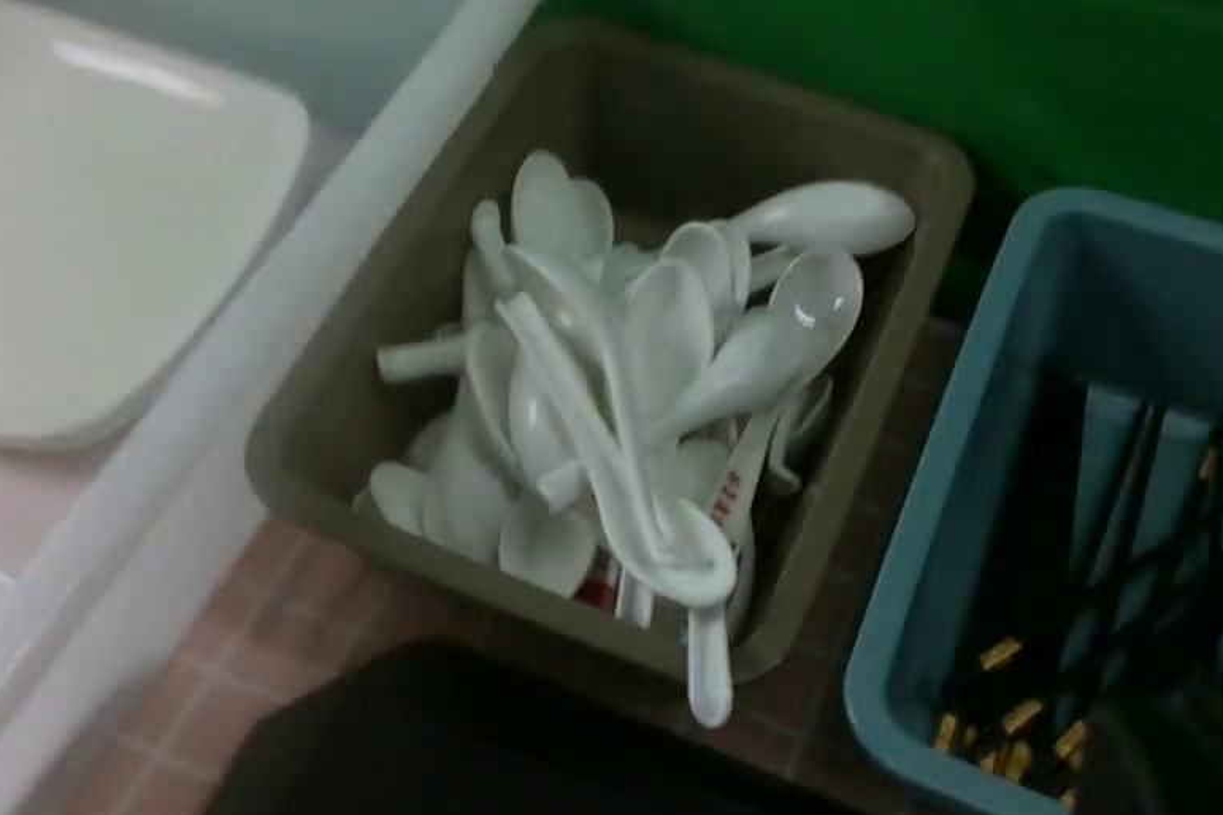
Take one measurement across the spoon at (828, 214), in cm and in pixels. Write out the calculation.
Real span ≈ 7.3 cm
Opposite edges: (752, 206), (915, 224)
Apparent span = sqrt((915 - 752)^2 + (224 - 206)^2) = 164 px
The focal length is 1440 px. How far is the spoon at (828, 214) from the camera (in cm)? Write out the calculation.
Depth = focal length * real span / apparent span = 1440 * 7.3 / 164 = 64.1 cm
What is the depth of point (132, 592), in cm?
53.5
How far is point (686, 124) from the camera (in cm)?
69.7
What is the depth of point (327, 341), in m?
0.582
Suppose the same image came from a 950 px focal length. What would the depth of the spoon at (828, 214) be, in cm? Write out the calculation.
Depth = focal length * real span / apparent span = 950 * 7.3 / 164 = 42.3 cm
